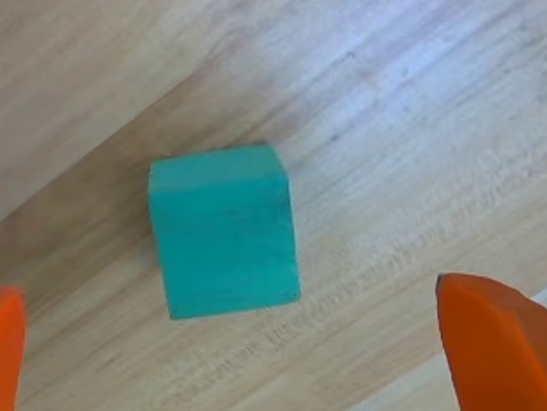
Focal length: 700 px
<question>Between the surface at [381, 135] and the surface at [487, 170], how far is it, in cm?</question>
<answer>About 4.0 centimetres</answer>
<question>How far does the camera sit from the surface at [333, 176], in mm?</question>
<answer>About 244 millimetres</answer>
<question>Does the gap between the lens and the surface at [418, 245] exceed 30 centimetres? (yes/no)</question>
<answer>No</answer>
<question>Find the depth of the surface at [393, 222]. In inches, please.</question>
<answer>About 9.9 inches</answer>
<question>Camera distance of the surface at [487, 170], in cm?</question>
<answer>About 25.1 centimetres</answer>
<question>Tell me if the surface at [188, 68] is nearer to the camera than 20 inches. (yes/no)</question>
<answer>Yes</answer>
